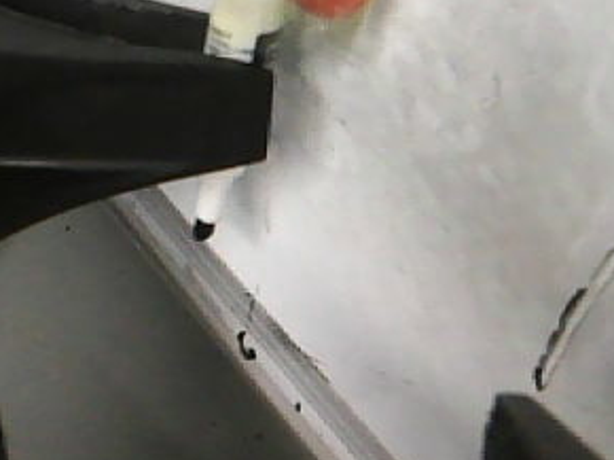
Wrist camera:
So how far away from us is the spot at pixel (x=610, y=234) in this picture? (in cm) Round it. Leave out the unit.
20
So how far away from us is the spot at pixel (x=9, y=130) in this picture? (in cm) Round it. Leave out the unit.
20
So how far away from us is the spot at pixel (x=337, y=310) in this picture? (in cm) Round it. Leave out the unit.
26
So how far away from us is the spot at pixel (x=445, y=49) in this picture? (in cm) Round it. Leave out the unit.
21
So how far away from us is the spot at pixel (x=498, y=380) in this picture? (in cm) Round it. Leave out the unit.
23
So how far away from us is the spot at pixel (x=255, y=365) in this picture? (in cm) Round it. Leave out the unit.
28
